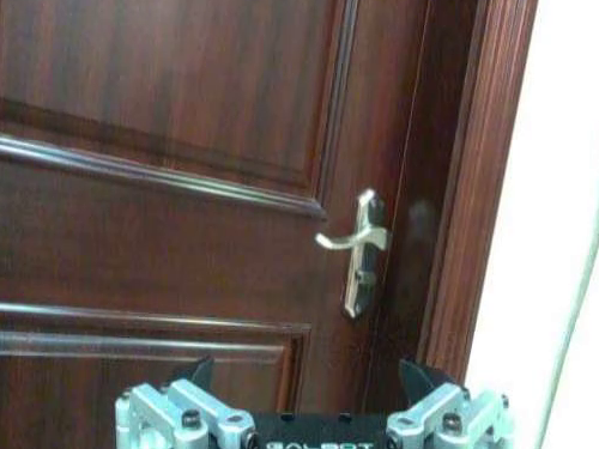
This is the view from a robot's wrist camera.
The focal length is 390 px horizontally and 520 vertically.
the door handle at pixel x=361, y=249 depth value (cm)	56
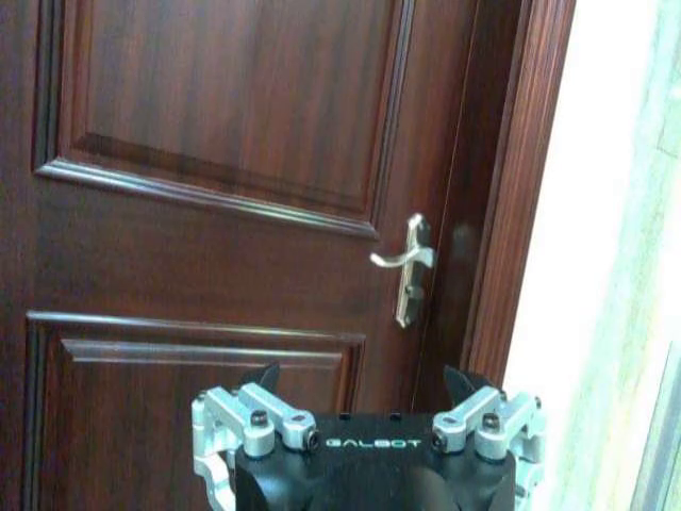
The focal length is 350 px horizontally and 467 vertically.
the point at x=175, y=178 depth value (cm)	43
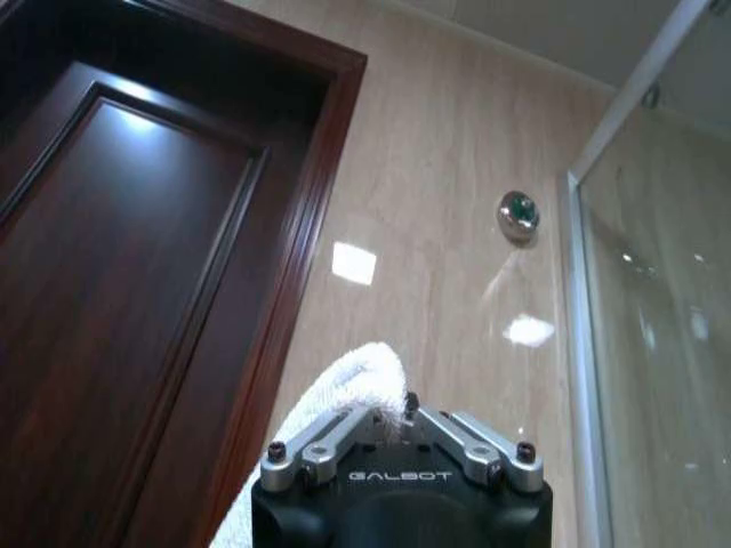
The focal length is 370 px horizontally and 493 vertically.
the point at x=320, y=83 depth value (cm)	89
